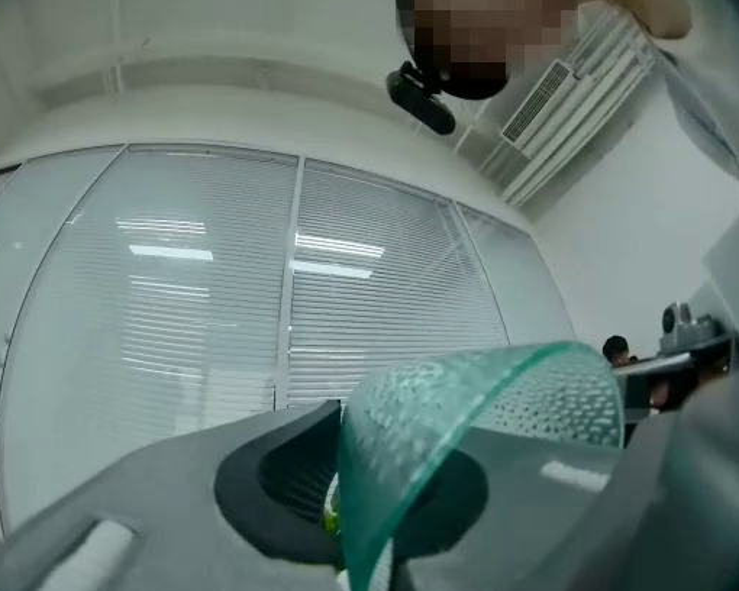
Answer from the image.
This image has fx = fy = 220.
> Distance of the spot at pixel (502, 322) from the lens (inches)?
Approx. 44.6 inches
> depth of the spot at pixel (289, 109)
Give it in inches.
Approx. 54.9 inches
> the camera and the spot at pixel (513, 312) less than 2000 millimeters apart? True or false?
True
